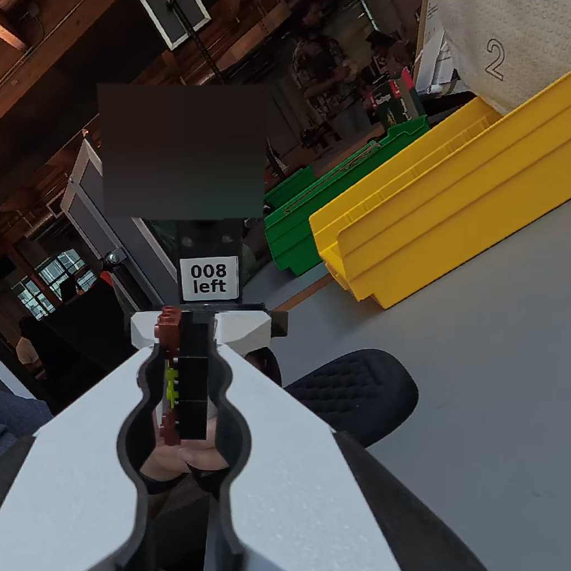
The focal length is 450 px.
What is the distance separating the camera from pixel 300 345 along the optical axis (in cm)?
56.7

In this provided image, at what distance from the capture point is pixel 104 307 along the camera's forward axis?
143.2 cm

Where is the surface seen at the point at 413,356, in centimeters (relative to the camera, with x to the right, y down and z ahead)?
(10.3, 6.4, 39.9)

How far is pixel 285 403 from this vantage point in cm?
10.3

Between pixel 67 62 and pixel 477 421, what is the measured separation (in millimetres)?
5557

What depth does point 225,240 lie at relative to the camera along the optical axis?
30.5 cm

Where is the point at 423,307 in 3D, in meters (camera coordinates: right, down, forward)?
(0.128, 0.029, 0.474)

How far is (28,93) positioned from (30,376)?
5.030 m

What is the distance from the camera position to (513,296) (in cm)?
40.3

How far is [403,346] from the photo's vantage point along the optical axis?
16.75 inches

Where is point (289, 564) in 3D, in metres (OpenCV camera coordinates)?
(0.001, 0.042, 0.062)

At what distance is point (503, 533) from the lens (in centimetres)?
21.3

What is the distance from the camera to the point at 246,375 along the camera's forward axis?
0.366ft

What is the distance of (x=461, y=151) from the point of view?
1.558 ft
